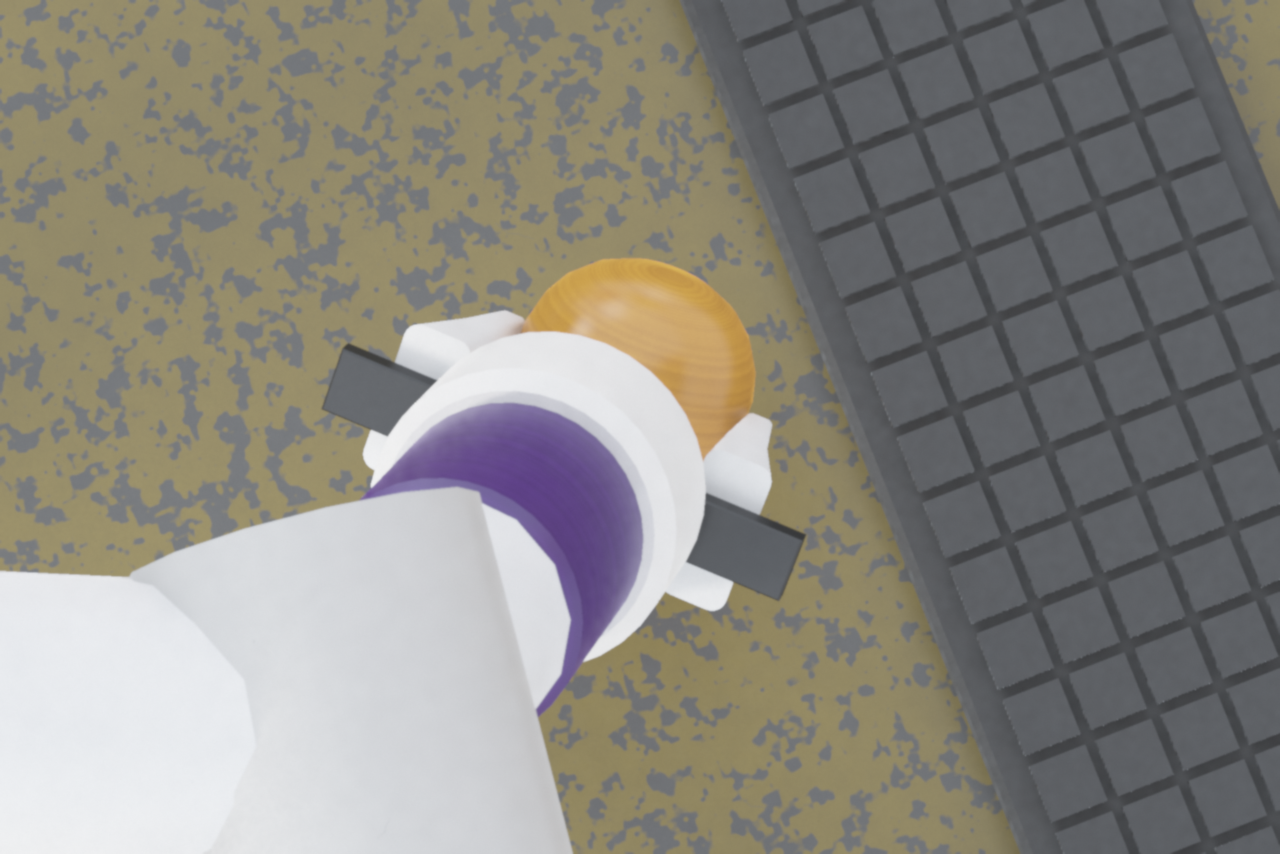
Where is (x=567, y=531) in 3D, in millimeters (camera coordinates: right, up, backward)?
(-15, -22, -932)

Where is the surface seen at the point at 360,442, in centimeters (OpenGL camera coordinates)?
(-7.6, -0.4, -119.3)

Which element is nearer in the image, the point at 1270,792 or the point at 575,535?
the point at 575,535

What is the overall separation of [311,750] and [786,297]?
395mm

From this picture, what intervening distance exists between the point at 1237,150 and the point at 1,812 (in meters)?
0.482

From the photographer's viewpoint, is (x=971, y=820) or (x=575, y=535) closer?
(x=575, y=535)

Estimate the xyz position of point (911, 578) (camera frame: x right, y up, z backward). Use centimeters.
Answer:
(7.4, -4.1, -118.3)

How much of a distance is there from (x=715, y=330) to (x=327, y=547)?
258mm

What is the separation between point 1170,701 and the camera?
46.02 inches

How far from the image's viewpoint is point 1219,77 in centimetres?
119.3

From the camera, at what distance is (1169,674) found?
116.7 cm

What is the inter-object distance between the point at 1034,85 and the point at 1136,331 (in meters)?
0.073

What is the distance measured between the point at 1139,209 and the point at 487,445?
0.972 feet

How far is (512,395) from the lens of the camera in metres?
0.983

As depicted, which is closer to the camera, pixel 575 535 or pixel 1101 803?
pixel 575 535

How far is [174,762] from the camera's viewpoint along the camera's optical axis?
32.73 inches

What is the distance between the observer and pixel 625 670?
1.185m

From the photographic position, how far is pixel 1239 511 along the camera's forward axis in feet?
3.848

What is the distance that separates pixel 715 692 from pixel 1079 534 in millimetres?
107

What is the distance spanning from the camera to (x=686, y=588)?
103.6 centimetres

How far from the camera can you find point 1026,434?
3.858 feet
